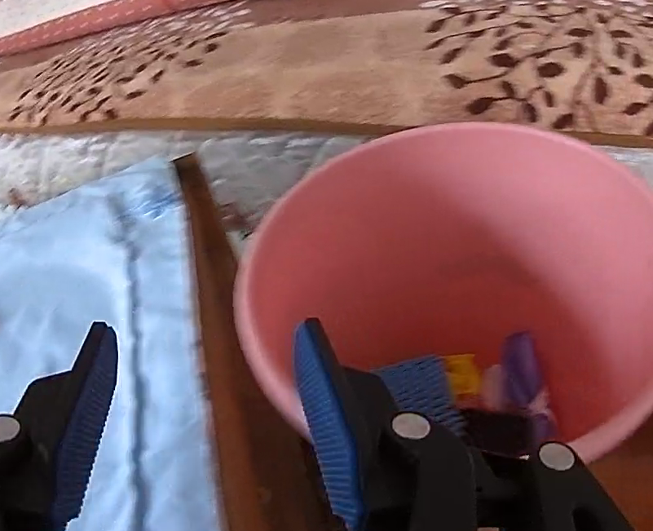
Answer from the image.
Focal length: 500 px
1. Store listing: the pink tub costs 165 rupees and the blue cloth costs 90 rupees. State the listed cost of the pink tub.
The pink tub costs 165 rupees.
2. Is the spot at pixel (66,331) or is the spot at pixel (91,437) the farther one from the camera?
the spot at pixel (66,331)
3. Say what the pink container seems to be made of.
plastic
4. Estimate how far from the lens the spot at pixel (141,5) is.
~26.4 inches
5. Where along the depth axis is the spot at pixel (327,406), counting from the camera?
~3.7 inches
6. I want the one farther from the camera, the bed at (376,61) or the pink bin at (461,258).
the bed
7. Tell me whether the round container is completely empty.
No, there are a few small colorful items at the bottom of it.
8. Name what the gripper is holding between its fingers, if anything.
nothing
